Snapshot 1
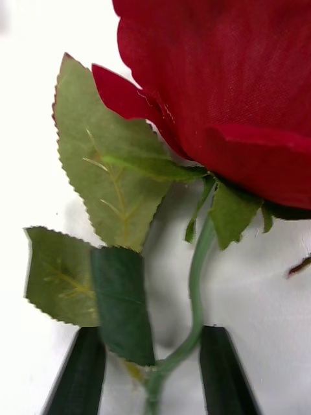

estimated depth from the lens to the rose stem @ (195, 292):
107 millimeters
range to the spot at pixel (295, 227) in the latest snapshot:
105 millimeters
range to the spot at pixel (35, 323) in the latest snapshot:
110 millimeters
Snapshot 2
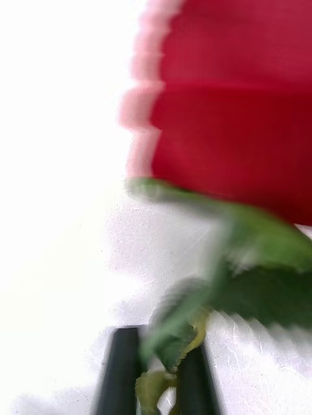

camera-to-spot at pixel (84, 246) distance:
99 millimeters
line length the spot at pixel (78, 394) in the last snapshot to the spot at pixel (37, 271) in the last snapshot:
56 millimeters
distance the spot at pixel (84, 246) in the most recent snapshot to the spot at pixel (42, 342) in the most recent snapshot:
45 millimeters
